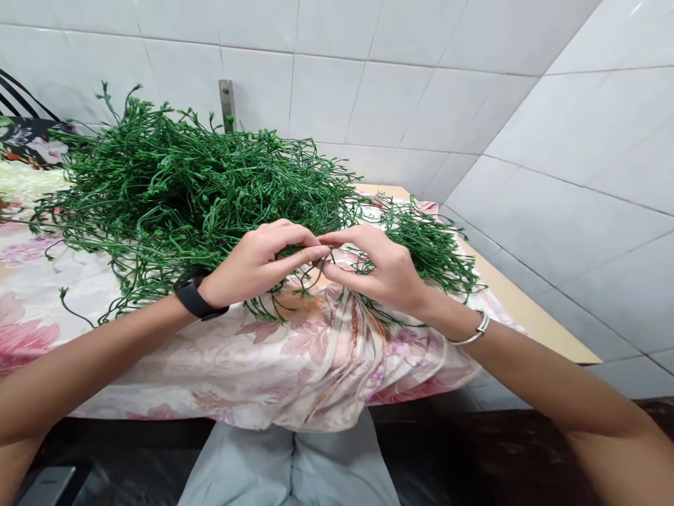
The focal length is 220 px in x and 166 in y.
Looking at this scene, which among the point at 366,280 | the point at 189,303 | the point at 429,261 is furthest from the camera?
the point at 429,261

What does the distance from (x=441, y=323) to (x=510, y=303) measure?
19.3 cm

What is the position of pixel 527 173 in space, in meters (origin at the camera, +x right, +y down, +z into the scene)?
(0.422, -0.240, 0.587)

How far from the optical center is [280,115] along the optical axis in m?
0.513

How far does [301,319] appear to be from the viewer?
9.50 inches

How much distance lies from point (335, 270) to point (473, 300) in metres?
0.227

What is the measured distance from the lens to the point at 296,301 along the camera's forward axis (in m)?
0.259

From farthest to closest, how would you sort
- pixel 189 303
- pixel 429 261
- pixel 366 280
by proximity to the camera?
pixel 429 261 → pixel 366 280 → pixel 189 303

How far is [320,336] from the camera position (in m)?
0.229

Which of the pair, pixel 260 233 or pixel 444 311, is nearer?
pixel 260 233

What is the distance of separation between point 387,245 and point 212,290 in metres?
0.149

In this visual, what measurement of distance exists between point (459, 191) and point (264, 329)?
2.572 ft

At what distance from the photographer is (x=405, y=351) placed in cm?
24.0

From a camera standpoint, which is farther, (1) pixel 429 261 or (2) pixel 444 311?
(1) pixel 429 261

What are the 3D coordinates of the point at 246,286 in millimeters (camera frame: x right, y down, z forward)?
(-70, 34, 161)

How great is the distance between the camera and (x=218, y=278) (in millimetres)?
162

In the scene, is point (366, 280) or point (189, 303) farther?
point (366, 280)

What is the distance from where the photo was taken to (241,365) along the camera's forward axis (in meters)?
0.205

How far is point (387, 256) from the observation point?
0.191 m

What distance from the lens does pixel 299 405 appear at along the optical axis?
0.292 m

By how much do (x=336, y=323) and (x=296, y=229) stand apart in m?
0.146

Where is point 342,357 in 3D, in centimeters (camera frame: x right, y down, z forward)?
(0.3, 13.4, 22.2)

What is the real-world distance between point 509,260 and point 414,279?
1.743 ft
